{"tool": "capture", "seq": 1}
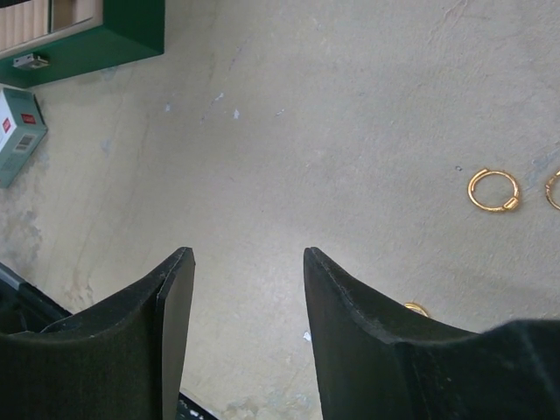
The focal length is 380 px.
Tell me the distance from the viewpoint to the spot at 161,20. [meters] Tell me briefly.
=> 0.311 meters or so.
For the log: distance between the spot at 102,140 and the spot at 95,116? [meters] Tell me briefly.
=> approx 0.028 meters
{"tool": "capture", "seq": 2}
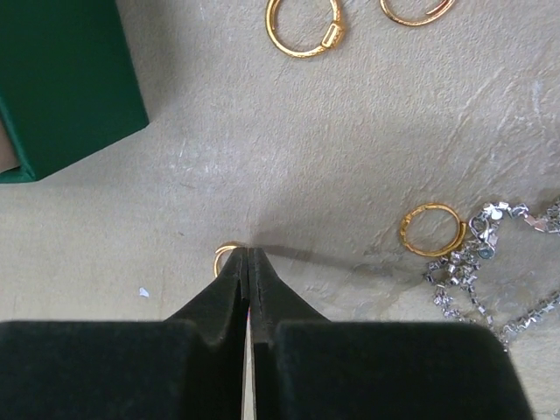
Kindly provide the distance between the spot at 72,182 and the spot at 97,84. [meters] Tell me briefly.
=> That's roughly 0.065 meters.
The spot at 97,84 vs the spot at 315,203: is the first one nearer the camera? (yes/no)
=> yes
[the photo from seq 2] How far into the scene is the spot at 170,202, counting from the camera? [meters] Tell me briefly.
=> The camera is 0.156 meters from the spot at 170,202.
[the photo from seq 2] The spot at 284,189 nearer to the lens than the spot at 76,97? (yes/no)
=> no
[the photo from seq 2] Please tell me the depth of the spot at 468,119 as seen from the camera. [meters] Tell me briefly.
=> About 0.120 meters from the camera.
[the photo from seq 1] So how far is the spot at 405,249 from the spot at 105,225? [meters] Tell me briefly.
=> About 0.271 meters.
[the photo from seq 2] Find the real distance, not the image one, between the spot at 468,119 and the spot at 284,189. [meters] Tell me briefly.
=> My estimate is 0.064 meters.
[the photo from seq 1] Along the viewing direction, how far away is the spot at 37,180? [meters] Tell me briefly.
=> About 0.408 meters from the camera.
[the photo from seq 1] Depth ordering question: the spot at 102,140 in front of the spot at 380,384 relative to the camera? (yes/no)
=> no
